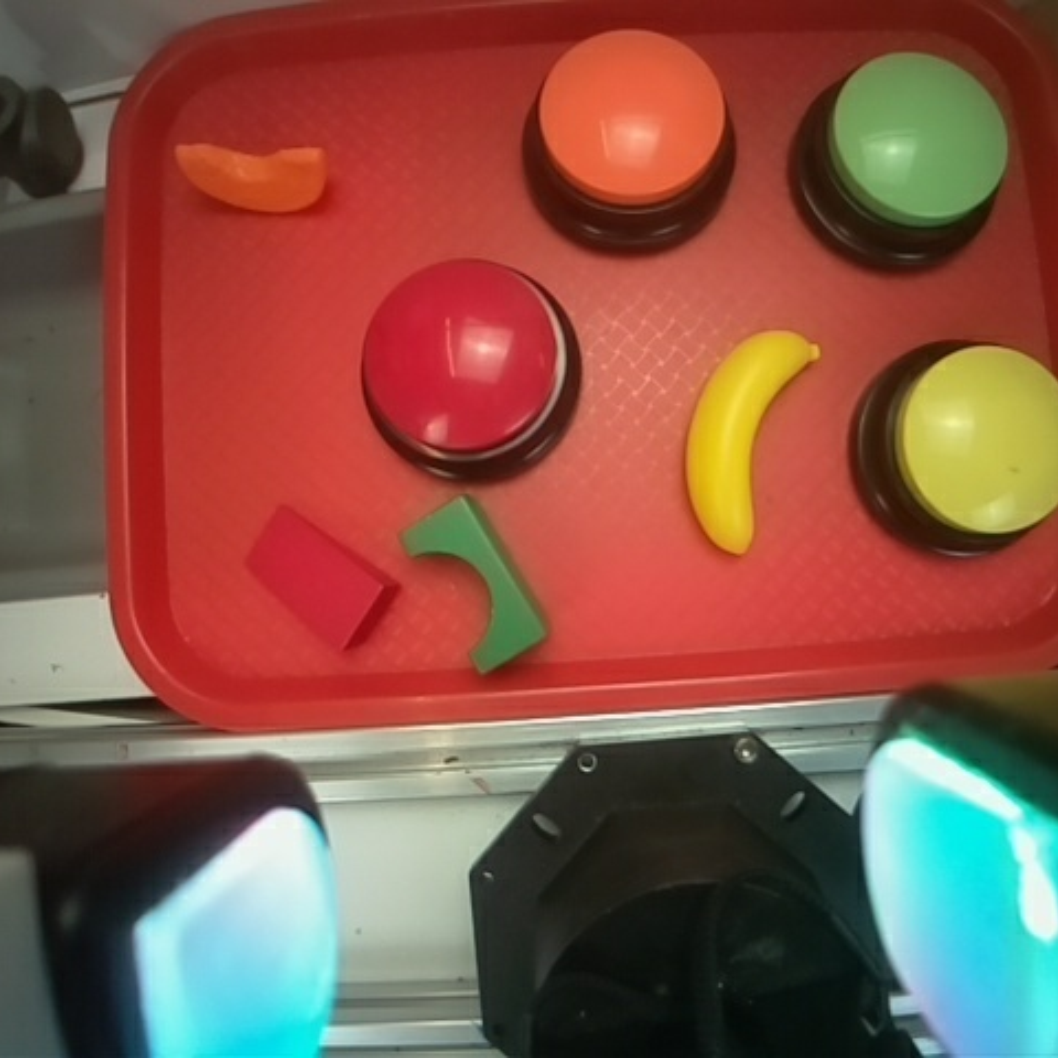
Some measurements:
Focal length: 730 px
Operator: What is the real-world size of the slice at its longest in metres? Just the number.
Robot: 0.058
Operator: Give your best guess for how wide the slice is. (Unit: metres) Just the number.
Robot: 0.022
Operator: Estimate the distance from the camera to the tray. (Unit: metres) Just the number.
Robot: 0.294
